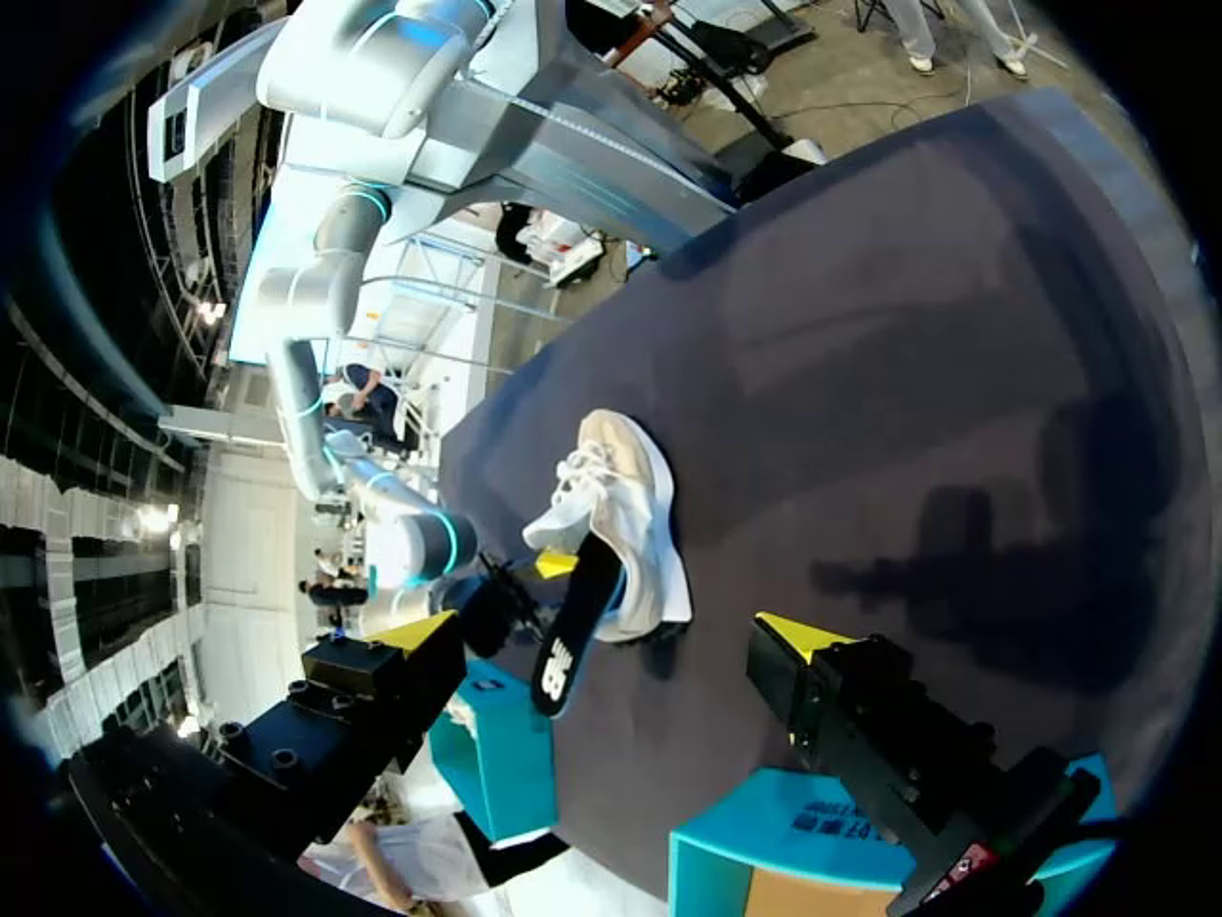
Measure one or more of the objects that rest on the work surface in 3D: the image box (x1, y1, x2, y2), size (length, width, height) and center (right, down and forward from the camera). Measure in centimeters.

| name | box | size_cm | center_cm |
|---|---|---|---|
| white beige sneaker | [523, 409, 693, 642] | [25.7, 8.2, 13.1] | [0.9, 6.6, 43.7] |

